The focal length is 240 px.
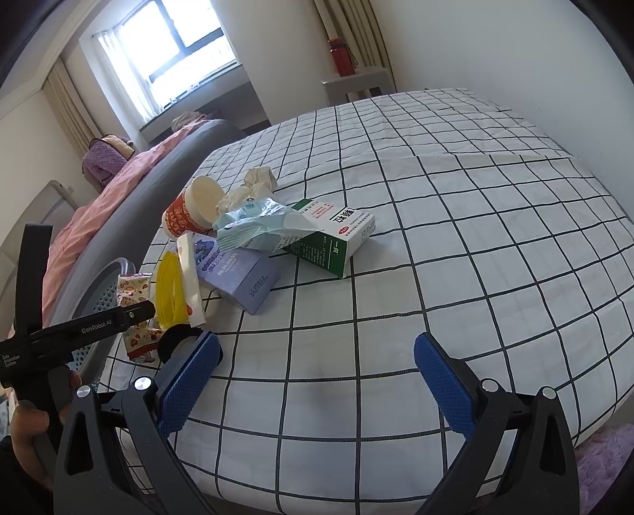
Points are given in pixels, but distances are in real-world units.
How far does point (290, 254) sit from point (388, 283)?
0.311 feet

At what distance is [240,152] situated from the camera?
494 millimetres

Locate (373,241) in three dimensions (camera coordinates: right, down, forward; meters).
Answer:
(0.047, -0.020, 0.198)

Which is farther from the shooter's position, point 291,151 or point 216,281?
point 291,151

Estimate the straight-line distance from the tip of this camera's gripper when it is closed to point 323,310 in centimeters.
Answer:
4.4

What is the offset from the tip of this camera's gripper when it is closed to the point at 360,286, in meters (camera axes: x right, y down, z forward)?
(0.030, -0.021, 0.046)

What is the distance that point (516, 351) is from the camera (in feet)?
0.343

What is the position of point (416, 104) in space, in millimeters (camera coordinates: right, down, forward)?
(205, -334, 393)

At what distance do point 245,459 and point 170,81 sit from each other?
3.262m

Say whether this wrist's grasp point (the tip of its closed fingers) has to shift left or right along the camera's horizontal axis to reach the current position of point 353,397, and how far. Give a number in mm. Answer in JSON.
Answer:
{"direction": "right", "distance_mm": 20}

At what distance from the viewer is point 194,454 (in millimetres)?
120

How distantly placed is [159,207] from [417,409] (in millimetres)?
791

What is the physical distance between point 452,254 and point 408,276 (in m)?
0.041

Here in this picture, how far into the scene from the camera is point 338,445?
10.8cm

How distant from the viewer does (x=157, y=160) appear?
0.749 metres

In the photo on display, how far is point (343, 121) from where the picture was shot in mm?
420

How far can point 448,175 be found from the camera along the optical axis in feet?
0.732

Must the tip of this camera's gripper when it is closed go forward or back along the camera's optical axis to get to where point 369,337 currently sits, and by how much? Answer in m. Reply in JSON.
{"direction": "forward", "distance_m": 0.019}

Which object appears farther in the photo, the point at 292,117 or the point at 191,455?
the point at 292,117

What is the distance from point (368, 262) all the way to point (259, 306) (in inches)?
3.71

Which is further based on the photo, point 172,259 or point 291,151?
point 291,151

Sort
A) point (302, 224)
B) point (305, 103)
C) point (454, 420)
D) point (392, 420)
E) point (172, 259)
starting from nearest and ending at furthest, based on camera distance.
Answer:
point (454, 420) → point (392, 420) → point (302, 224) → point (172, 259) → point (305, 103)

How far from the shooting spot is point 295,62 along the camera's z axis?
4.476 ft

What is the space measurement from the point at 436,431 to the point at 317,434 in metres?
0.067

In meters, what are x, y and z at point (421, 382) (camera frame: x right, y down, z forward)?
(0.059, 0.067, 0.119)

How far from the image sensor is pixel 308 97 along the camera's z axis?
1.612m

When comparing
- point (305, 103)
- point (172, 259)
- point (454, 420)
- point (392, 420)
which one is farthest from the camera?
point (305, 103)
